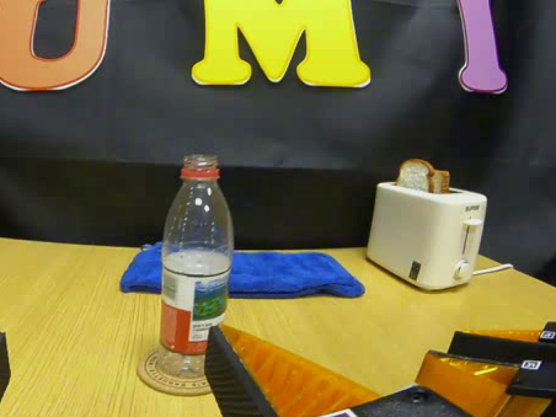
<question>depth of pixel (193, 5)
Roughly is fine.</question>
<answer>~61 centimeters.</answer>
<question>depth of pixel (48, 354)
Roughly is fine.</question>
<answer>~29 centimeters.</answer>
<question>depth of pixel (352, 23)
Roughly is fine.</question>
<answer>~67 centimeters.</answer>
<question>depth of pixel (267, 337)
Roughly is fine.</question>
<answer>~40 centimeters.</answer>
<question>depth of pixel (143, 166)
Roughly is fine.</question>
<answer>~64 centimeters.</answer>
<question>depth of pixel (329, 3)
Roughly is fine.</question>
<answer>~65 centimeters.</answer>
